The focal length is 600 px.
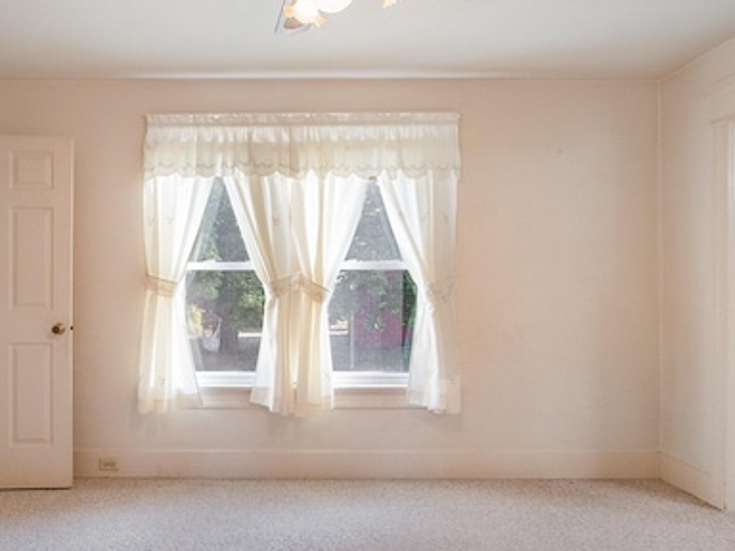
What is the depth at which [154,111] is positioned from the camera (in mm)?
3714

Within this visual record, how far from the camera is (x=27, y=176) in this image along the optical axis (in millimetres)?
3373

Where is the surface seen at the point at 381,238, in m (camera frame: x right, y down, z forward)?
(0.08, -0.23, 3.91)

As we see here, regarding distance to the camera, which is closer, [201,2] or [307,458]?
[201,2]

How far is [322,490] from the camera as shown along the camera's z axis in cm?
348

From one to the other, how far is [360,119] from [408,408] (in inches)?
72.0

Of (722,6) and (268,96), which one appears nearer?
(722,6)

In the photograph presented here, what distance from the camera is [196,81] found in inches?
147

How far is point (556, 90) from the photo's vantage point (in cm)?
399

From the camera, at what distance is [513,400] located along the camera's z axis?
3879mm

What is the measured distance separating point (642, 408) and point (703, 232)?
44.8 inches

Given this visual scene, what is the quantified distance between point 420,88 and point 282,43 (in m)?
1.02

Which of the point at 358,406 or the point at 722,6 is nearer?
the point at 722,6

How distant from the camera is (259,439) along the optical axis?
12.1 ft

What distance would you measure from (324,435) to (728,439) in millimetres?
2217

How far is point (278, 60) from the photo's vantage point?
3485mm

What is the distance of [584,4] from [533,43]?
0.43 meters

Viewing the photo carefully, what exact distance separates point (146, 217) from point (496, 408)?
2493 mm

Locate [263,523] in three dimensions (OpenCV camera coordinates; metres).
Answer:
(-0.54, 1.26, 2.96)

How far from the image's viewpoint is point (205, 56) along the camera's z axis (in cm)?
338

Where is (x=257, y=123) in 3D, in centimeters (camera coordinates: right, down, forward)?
(-70, -94, 374)
